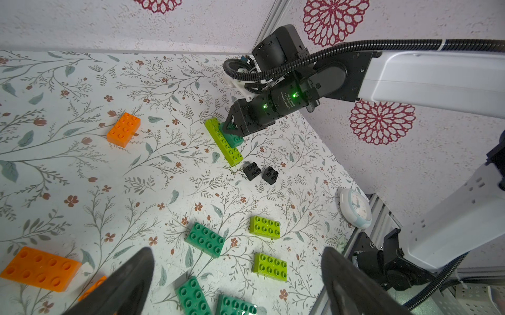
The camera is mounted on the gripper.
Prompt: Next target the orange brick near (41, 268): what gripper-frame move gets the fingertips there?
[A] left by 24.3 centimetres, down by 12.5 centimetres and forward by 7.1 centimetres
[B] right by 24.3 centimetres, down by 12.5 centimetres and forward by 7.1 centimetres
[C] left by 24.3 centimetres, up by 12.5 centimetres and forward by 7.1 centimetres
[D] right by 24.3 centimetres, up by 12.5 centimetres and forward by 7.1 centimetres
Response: A

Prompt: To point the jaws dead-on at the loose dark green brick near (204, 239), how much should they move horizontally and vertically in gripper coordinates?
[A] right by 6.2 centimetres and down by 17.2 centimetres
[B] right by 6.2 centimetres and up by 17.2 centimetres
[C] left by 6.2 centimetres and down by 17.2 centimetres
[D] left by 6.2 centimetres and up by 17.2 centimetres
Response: C

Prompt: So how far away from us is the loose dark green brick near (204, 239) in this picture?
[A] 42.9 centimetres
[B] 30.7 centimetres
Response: B

